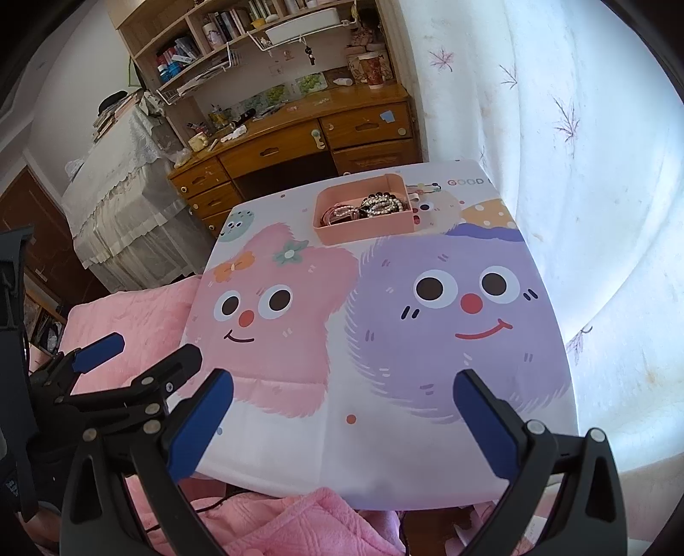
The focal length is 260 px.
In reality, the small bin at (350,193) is 18.3 centimetres wide.
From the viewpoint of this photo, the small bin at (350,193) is 52.1 centimetres away.
